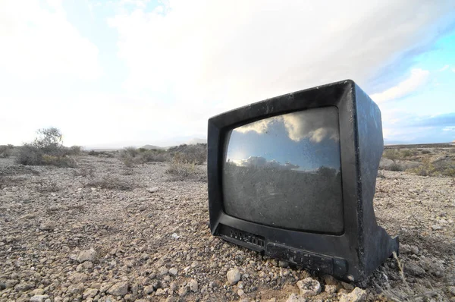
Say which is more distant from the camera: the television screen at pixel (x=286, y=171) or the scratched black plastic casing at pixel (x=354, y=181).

The television screen

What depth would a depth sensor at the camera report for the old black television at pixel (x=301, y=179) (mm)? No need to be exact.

523 mm

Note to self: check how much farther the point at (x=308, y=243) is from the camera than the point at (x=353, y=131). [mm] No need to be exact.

69 mm

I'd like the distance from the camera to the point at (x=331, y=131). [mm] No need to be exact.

482 mm

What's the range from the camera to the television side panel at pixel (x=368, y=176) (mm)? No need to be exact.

459 mm

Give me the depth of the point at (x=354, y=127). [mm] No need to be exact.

435 mm

